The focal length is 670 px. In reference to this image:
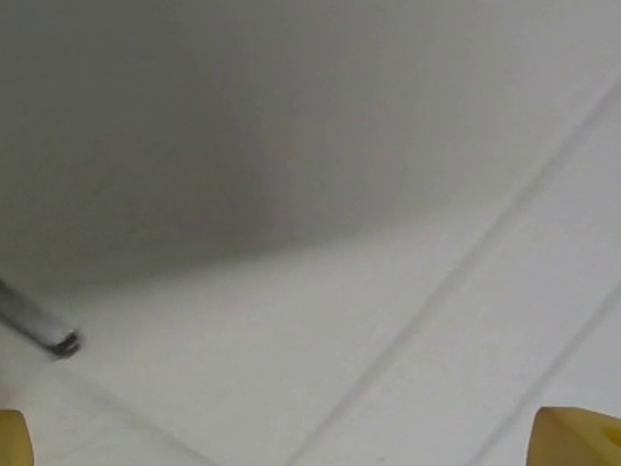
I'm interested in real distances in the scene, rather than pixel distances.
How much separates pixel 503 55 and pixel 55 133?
8.4 centimetres

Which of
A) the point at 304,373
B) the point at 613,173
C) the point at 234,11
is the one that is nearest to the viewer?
the point at 234,11

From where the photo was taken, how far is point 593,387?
17.3 centimetres

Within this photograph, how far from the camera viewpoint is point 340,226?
0.123 m

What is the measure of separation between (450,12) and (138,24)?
0.187 ft

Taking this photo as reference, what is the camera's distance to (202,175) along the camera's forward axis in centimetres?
10.8

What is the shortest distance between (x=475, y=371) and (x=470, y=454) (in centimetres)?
2.2

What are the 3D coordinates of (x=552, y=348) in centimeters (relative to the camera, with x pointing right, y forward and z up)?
(5.6, 16.1, -2.7)

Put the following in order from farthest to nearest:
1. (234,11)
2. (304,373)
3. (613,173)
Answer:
(613,173), (304,373), (234,11)

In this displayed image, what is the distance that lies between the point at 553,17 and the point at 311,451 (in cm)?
9.9

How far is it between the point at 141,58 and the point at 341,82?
1.38 inches

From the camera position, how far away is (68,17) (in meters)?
0.091

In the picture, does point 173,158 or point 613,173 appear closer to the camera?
point 173,158

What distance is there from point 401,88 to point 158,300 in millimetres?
57

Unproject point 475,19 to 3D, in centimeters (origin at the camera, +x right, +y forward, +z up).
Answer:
(3.0, 12.3, 4.0)

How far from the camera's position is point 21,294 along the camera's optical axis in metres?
0.100

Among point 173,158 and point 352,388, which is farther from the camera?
point 352,388

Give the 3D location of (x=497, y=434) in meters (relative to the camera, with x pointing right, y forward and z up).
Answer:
(0.044, 0.162, -0.047)

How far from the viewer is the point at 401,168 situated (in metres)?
0.125

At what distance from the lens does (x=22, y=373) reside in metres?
0.104

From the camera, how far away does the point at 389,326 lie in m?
0.136

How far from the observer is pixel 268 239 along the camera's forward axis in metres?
0.117

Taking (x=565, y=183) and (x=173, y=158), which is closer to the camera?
(x=173, y=158)
